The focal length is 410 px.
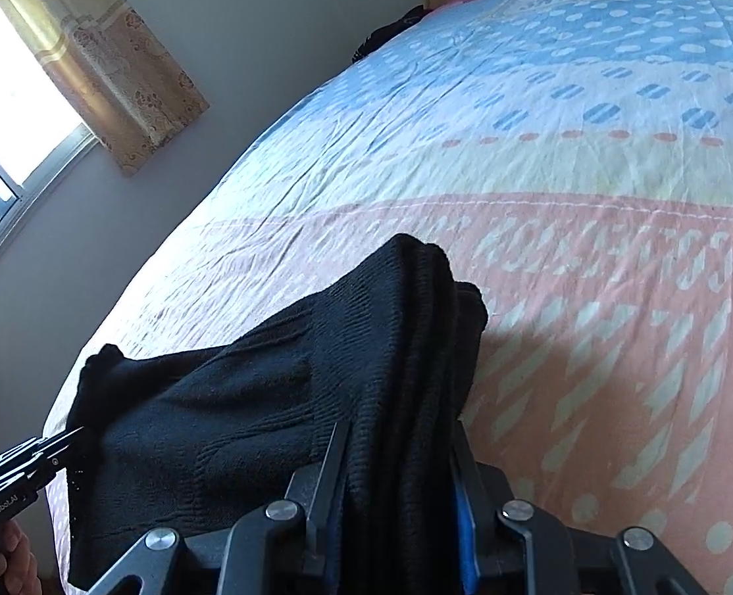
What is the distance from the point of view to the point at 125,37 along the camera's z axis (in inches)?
39.91

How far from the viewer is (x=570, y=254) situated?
0.174 metres

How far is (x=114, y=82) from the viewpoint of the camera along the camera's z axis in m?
0.970

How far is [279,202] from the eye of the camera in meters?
0.414

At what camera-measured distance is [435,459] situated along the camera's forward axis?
93 mm

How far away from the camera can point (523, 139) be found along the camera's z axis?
0.847ft

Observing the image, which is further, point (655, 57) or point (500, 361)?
point (655, 57)

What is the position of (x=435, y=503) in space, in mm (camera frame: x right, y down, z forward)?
(16, 50, 88)

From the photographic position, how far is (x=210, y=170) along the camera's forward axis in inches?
54.40

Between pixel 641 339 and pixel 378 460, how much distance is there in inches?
4.36

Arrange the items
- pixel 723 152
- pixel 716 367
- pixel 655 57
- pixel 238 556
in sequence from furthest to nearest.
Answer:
pixel 655 57 → pixel 723 152 → pixel 716 367 → pixel 238 556

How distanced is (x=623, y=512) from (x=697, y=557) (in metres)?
0.031

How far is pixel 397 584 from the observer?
0.080 metres

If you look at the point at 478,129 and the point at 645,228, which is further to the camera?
the point at 478,129

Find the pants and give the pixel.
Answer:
(233, 420)

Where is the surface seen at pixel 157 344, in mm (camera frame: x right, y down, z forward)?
(-201, 41, 350)

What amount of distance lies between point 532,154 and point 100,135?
135.5 cm
